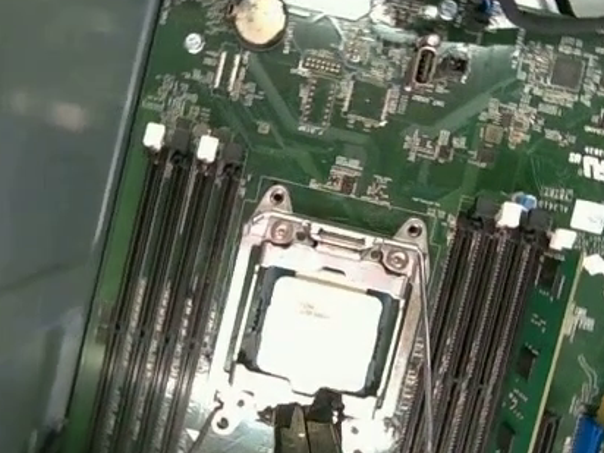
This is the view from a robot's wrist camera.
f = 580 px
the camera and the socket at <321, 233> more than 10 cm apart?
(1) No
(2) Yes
2

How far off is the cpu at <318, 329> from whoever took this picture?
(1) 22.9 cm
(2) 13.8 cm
1

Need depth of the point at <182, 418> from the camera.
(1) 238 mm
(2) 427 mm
1

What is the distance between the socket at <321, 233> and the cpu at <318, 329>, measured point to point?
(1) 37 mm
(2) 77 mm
1

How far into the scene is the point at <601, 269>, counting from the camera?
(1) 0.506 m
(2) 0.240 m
2

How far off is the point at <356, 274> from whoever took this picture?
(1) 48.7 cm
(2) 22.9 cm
2

